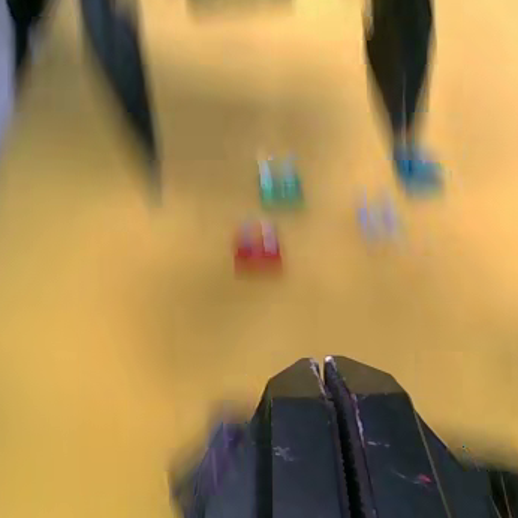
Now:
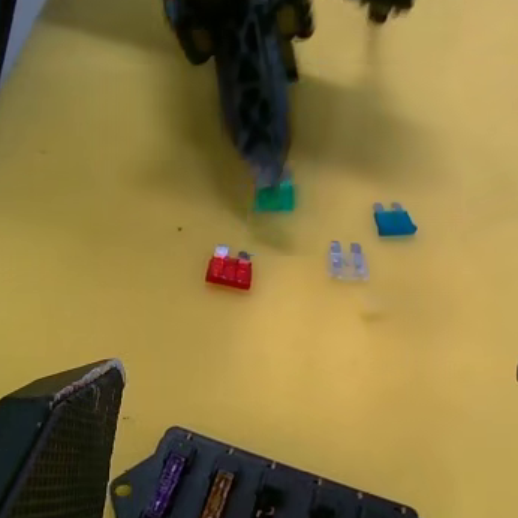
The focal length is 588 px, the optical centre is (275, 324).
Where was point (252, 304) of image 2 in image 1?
[285, 285]
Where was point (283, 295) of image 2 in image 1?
[316, 271]
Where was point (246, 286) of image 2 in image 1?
[277, 268]
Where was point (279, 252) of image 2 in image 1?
[305, 230]
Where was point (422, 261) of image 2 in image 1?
[457, 214]
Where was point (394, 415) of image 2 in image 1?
[455, 371]
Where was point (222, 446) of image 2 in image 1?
hidden
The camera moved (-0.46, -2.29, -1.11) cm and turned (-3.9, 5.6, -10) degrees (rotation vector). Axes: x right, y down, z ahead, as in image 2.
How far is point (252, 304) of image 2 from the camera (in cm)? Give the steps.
Same point in image 1: (285, 285)
Lens distortion: small
Without the rotation = (285, 285) rotated by (3.9, -5.6, 10) degrees = (238, 242)
Parallax in y = 242 - 304 = -62 px
Pixels from centre = 242 - 324 = -82 px
Depth = (focal length * move down - pixels from centre * move ahead) / parallax = (588 * (-2.29) - (-82) * (-1.11)) / (-62) = (-1346.52 - 91.02) / (-62) = -1437.54 / (-62) = 23.2 cm
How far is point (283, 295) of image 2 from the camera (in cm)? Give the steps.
Same point in image 1: (316, 271)
Lens distortion: small
Without the rotation = (316, 271) rotated by (3.9, -5.6, 10) degrees = (271, 234)
Parallax in y = 234 - 295 = -61 px
Pixels from centre = 234 - 324 = -90 px
Depth = (focal length * move down - pixels from centre * move ahead) / parallax = (588 * (-2.29) - (-90) * (-1.11)) / (-61) = (-1346.52 - 99.9) / (-61) = -1446.42 / (-61) = 23.7 cm
